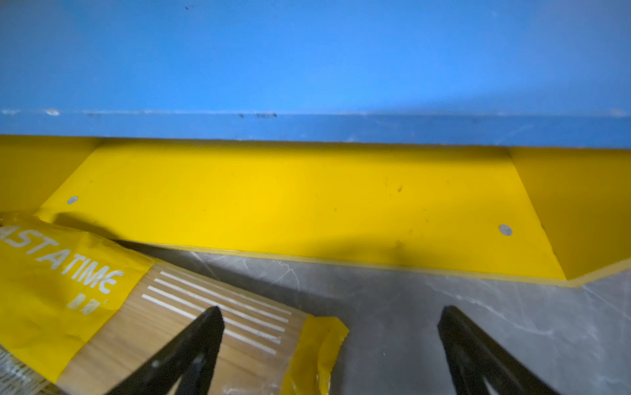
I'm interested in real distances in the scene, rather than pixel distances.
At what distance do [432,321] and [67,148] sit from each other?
0.407 metres

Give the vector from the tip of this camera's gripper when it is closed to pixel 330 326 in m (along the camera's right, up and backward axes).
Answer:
(0.002, -0.036, -0.056)

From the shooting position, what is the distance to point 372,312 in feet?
0.545

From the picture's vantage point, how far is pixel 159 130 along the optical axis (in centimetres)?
8.3

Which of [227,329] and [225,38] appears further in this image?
[227,329]

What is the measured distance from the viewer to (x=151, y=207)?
0.735 feet

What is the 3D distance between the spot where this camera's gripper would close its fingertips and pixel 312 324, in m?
0.062

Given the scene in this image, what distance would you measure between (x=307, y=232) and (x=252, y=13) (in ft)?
0.494

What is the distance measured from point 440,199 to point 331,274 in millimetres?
118

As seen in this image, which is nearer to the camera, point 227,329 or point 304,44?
point 304,44

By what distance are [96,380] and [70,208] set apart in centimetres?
18.6

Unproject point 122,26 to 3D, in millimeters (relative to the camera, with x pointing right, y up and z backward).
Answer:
(-124, 91, -132)

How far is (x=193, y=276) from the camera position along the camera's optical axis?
0.167 metres

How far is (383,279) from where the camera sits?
0.179 meters

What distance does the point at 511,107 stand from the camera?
68 mm

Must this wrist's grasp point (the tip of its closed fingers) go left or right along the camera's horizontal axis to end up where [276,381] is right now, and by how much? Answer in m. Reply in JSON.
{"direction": "left", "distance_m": 0.029}

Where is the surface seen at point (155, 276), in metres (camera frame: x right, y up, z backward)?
(-0.130, -0.060, -0.164)

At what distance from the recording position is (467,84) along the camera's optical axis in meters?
0.076

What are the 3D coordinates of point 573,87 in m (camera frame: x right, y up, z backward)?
(0.078, 0.031, -0.071)

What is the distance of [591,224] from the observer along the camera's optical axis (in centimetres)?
14.5

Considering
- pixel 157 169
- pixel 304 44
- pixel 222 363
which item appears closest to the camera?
pixel 304 44

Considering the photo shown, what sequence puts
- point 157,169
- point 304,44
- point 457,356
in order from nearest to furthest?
1. point 457,356
2. point 304,44
3. point 157,169

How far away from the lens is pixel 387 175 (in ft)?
0.740

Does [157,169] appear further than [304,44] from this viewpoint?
Yes

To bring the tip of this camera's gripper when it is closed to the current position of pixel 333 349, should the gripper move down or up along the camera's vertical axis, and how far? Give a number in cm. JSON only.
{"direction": "down", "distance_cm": 4.6}

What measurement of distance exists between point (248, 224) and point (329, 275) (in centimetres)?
8.6

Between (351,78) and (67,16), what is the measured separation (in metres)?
0.206
